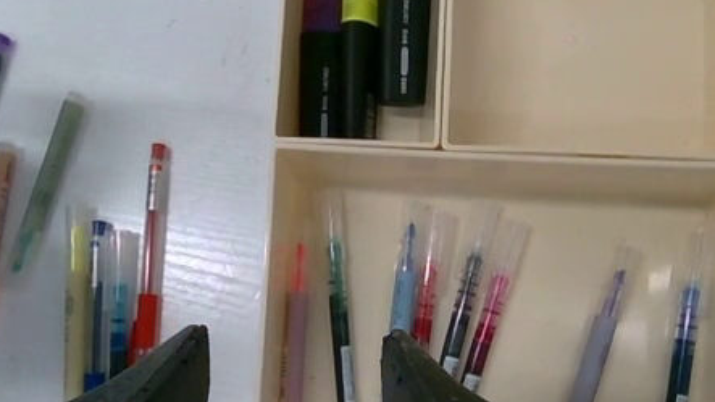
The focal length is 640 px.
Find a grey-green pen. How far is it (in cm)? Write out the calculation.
Pixel: (68, 123)
Endpoints: (18, 271), (78, 96)
Span in the image = sqrt((78 - 18)^2 + (271 - 96)^2) = 185 px
Real span: about 10.6 cm
Distance = focal length * real span / span in the image = 640 * 10.6 / 185 = 36.7 cm
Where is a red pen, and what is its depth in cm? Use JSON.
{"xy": [147, 317], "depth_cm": 34.3}
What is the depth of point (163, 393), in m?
0.108
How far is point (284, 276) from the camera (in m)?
0.315
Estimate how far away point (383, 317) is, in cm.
33.5
